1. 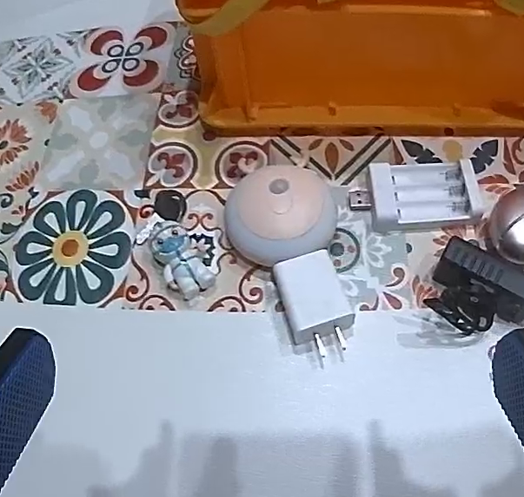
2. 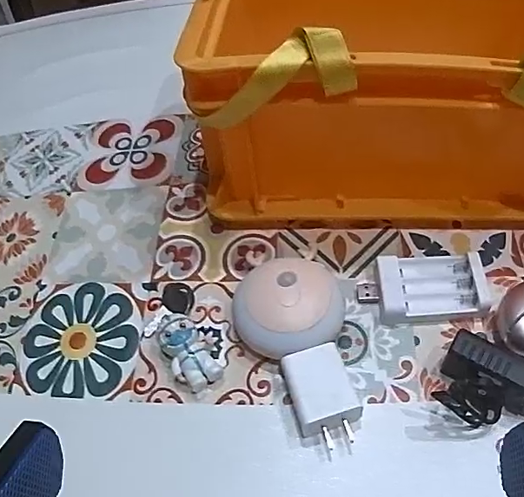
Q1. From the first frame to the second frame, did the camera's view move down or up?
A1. up

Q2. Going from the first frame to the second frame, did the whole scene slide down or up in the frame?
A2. down

